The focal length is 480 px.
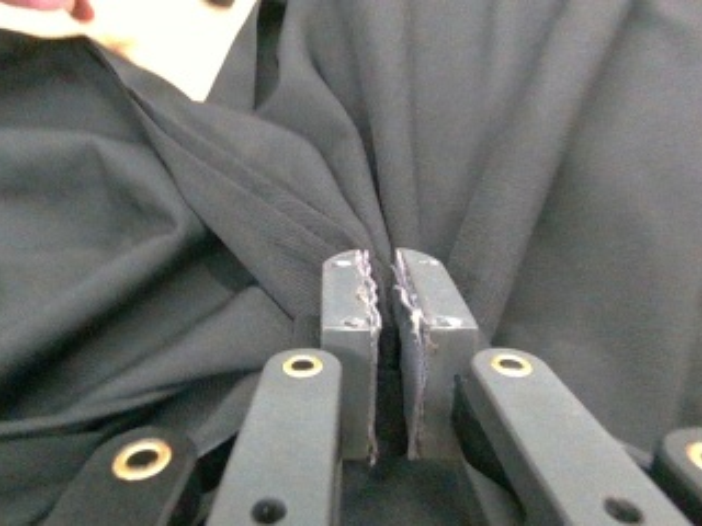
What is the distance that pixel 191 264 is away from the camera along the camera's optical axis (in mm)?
164

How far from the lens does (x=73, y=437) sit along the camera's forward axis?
124mm

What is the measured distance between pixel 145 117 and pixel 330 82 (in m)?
0.071

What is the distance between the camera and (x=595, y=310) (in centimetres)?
13.6

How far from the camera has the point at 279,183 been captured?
155 mm

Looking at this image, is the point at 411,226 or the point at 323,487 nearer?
the point at 323,487

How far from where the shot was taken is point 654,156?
6.36 inches

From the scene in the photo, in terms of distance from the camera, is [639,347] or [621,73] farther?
[621,73]

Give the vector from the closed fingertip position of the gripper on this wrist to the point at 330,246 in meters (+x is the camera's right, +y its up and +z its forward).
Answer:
(-0.012, 0.011, 0.026)

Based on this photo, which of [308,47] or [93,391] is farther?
[308,47]

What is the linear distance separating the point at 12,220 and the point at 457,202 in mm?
166

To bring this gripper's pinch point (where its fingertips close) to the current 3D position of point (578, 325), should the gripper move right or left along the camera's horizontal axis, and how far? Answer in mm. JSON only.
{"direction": "right", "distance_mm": 58}

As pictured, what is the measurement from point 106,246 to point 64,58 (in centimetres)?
10.1

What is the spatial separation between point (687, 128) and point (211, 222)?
0.546ft

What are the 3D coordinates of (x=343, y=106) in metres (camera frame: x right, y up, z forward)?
(-0.003, 0.058, 0.177)

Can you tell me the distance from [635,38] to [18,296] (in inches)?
9.75

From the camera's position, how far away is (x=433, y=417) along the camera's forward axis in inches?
3.20

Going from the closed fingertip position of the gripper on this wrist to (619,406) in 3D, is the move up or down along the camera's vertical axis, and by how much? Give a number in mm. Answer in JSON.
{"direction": "down", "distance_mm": 29}

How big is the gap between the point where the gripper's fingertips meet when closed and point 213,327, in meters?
0.057

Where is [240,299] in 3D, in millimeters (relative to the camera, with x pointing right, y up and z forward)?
(-35, -11, 151)

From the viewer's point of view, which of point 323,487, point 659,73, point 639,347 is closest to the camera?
point 323,487

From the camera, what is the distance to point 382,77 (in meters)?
0.171

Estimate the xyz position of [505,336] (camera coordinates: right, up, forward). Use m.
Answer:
(0.045, -0.021, 0.139)

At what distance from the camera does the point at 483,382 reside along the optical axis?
0.067 metres

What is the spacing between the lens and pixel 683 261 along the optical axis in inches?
5.34

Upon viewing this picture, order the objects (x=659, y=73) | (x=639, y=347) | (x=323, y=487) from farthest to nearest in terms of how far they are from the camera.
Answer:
(x=659, y=73) > (x=639, y=347) > (x=323, y=487)

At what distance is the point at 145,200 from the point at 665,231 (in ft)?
0.558
